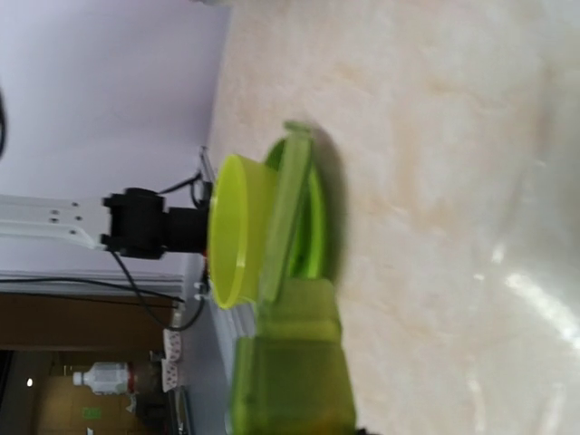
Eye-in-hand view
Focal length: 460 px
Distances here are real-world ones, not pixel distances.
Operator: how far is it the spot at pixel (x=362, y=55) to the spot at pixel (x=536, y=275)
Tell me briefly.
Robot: Estimated: 176 mm.
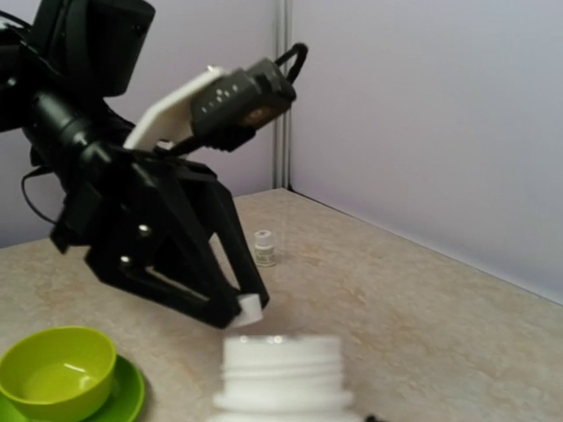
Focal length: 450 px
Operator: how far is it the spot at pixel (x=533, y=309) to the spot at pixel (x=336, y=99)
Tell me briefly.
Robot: Estimated: 557 mm.
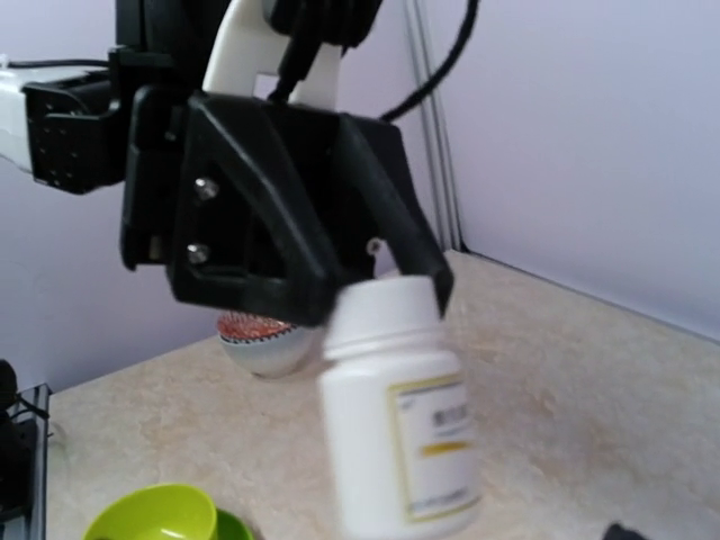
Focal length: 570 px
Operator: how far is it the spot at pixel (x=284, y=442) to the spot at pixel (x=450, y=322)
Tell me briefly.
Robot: Estimated: 295 mm.
